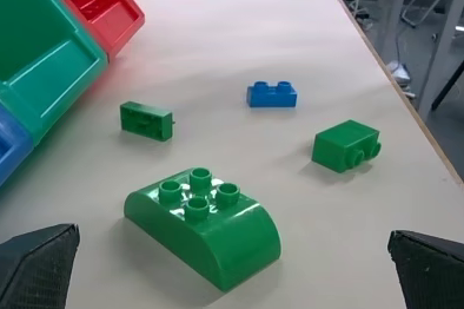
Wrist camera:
If a line-scan sensor read this frame column by column starting from the right edge, which would it capture first, the small green block at x=348, y=144 or the small blue studded plastic brick at x=262, y=94? -> The small green block.
If I want to set a napkin beside the small blue studded plastic brick at x=262, y=94 on the side facing the small green block at x=348, y=144, which side of the small blue studded plastic brick at x=262, y=94 is that in the image, left or right? -> Right.
If the robot must leave behind whichever item appears nearer the top of the photo, which of the small green block at x=348, y=144 or the small blue studded plastic brick at x=262, y=94 does it take? -> The small green block.
